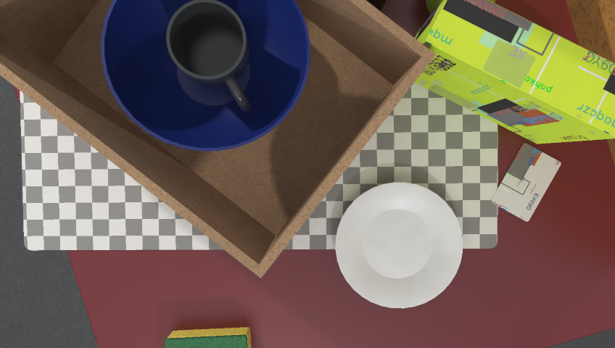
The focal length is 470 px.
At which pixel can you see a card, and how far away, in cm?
(526, 182), 59.9 cm

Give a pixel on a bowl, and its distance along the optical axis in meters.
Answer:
[191,100], 0.510 meters

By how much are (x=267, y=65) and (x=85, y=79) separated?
258mm

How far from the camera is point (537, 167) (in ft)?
1.961

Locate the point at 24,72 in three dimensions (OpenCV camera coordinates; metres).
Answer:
(-0.279, -0.100, 0.467)

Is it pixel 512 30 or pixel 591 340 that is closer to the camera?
pixel 512 30

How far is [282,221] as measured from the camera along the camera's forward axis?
606 millimetres

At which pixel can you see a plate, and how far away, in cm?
[399, 245], 60.2 cm

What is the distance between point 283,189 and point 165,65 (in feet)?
0.679

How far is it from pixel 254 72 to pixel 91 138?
7.12 inches

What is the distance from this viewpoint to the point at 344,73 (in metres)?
0.598

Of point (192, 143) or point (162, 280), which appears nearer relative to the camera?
point (192, 143)

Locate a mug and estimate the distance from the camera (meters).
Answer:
(209,45), 0.506 meters

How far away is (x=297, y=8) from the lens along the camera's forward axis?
0.458 metres

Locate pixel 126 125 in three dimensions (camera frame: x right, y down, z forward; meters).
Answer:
(-0.220, -0.059, 0.577)

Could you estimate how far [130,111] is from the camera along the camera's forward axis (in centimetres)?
43.9

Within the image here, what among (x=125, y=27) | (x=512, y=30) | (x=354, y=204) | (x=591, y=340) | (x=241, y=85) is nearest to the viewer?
(x=512, y=30)

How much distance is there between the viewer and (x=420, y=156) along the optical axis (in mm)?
602

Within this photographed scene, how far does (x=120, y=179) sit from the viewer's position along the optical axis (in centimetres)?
61.3

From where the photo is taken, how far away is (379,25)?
433 millimetres

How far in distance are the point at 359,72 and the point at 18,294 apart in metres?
1.202
